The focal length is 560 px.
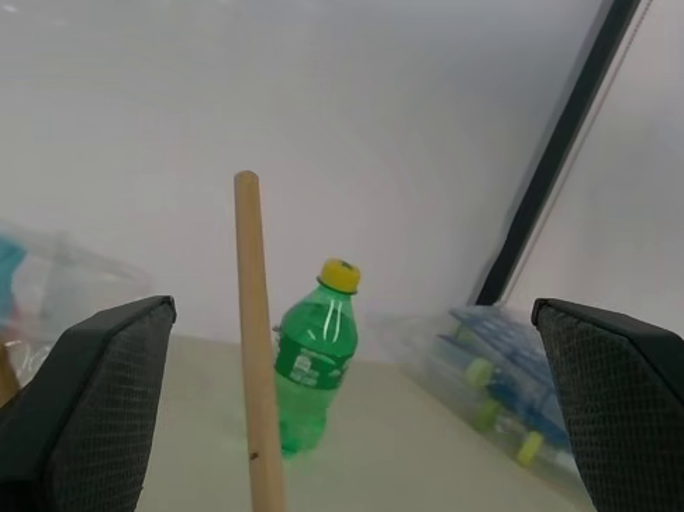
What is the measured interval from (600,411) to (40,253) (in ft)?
1.473

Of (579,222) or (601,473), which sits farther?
(579,222)

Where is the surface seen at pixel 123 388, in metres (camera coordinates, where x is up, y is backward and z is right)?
(-0.018, -0.074, -0.030)

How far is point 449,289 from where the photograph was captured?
784mm

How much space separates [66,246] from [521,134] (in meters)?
0.571

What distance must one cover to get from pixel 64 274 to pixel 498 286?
574mm

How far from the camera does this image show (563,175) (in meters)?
0.773

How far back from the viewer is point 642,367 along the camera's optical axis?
7.4cm

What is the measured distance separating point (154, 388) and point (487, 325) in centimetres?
65.4

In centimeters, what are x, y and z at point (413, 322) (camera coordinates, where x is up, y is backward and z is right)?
(-8.9, -73.9, 9.2)

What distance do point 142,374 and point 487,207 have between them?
2.388 feet

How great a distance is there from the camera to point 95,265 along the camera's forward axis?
1.552ft

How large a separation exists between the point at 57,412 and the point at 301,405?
1.211ft

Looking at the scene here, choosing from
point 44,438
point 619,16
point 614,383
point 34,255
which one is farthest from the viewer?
point 619,16

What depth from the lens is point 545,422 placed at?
0.558 m

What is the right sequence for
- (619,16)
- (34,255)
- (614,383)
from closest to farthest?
1. (614,383)
2. (34,255)
3. (619,16)

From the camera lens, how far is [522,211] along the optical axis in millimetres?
786

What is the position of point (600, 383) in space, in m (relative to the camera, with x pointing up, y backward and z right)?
(-0.019, -0.084, 0.038)

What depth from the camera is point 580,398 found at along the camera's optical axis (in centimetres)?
9.0

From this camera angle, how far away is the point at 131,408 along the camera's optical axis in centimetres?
7.7

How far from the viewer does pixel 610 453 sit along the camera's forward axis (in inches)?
3.18

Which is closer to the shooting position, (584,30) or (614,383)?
(614,383)

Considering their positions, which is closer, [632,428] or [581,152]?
[632,428]
